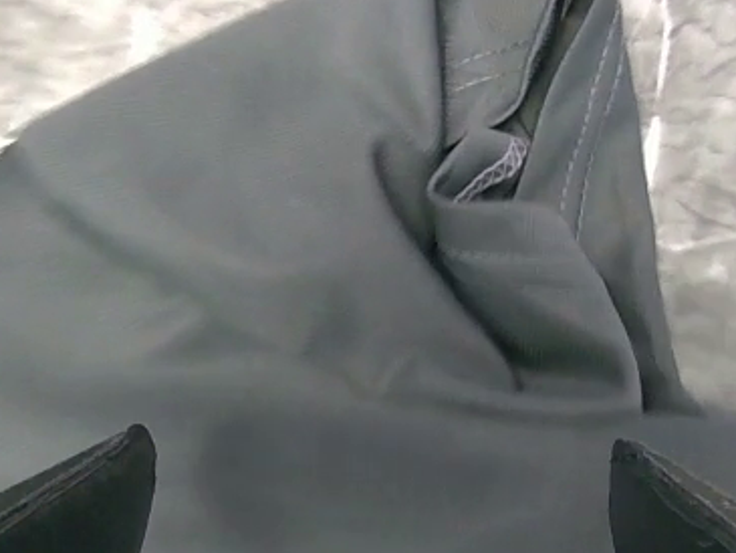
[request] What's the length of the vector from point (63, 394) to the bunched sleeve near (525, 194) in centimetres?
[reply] around 12 cm
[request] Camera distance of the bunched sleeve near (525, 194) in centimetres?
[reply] around 19 cm
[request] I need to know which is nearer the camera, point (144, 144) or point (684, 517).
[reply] point (684, 517)
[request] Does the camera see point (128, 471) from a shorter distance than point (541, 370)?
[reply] yes
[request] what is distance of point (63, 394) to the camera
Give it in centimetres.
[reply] around 19 cm
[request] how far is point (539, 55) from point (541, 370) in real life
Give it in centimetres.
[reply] around 8 cm
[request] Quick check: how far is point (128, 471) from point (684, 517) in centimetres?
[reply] around 9 cm
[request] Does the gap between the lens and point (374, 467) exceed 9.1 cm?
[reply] yes
